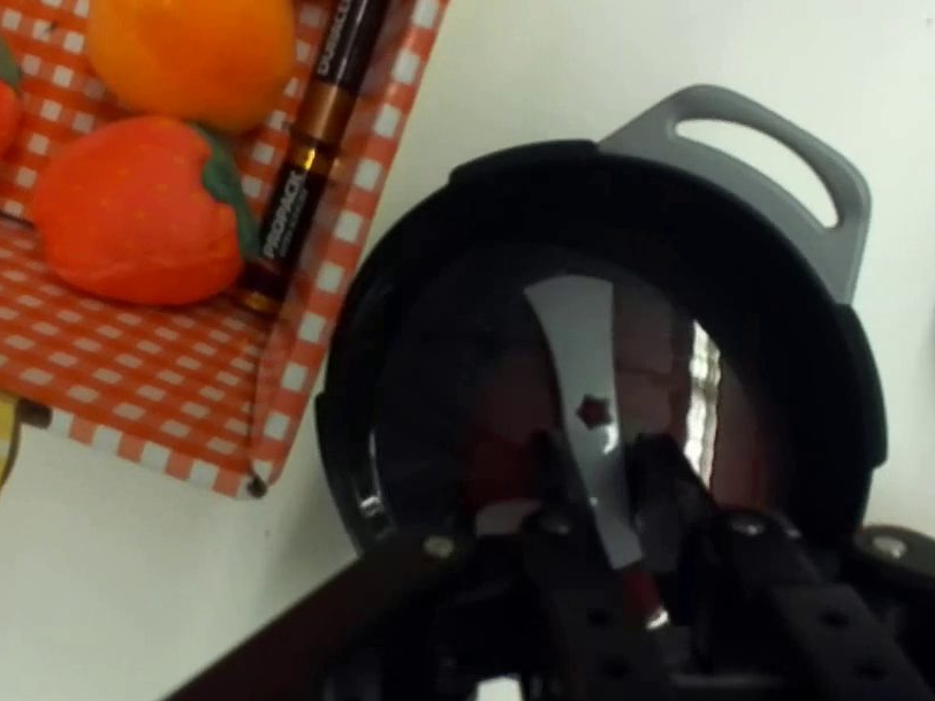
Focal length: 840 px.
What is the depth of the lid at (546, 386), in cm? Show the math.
Physical span ≈ 7.8 cm
Endpoints: (376, 393), (739, 379)
Span in the image = √((739 − 376)² + (393 − 379)²) = 363 px
Depth = focal length × physical span ÷ span in the image = 840 × 7.8 ÷ 363 = 18.0 cm
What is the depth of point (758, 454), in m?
0.179
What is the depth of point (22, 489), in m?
0.269
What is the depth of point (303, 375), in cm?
16.4
